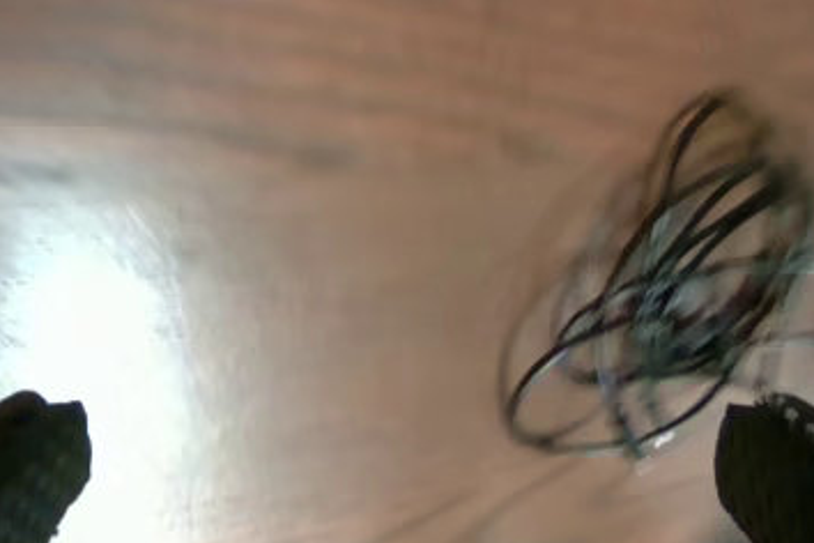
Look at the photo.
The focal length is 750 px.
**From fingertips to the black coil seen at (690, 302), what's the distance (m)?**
Roughly 0.343 m.

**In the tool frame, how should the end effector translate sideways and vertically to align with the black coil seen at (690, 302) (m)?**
0.152 m right; 0.166 m down.

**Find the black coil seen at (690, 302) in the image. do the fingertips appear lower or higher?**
Lower.

